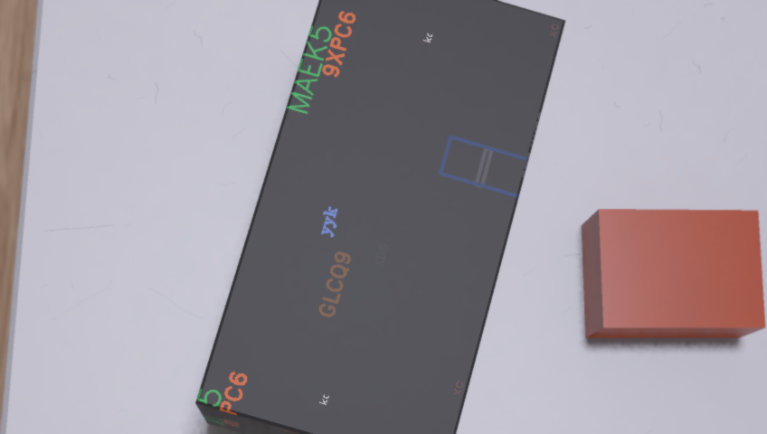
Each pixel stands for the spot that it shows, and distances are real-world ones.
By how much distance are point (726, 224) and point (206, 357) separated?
0.523 feet

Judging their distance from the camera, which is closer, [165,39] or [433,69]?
[433,69]

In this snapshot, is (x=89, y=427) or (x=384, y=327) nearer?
(x=384, y=327)

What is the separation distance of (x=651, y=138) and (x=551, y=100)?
34mm

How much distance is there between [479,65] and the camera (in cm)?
37.7

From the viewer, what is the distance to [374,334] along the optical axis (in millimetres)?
360

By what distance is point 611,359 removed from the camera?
44.3 cm

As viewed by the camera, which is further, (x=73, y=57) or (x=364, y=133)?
(x=73, y=57)

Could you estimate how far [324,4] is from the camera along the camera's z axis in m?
0.38

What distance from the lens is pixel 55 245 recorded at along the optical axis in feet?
1.43

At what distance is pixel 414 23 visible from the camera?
0.38 metres

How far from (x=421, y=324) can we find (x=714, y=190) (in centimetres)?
13.9

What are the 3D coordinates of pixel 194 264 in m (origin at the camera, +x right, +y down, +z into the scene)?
(-0.057, 0.014, 0.439)

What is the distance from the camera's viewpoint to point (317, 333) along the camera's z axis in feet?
1.18

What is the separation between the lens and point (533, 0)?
465 millimetres

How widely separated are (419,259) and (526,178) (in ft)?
0.32

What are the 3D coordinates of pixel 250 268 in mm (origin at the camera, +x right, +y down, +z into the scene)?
(-33, 13, 361)
